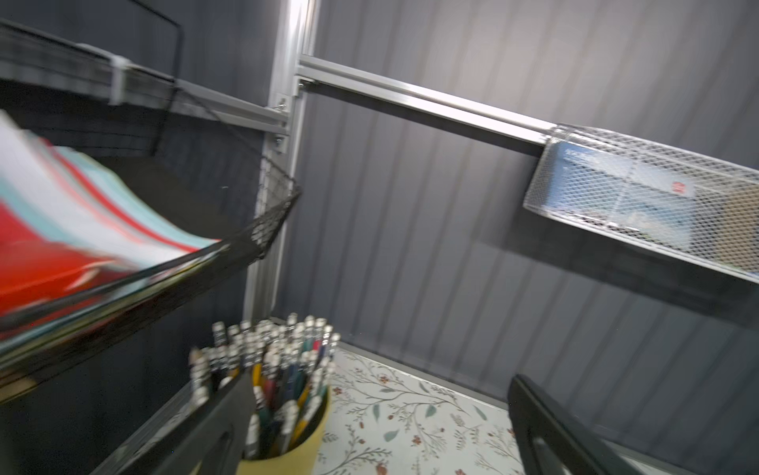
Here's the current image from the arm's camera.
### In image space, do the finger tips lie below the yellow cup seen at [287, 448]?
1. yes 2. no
2

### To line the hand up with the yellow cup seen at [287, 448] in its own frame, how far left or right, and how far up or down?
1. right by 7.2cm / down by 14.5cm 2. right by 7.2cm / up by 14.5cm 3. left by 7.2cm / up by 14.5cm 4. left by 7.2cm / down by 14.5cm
4

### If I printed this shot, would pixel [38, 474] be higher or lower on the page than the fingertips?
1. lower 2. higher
1

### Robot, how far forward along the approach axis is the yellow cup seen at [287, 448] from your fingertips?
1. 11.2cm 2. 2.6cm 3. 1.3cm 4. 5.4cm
4

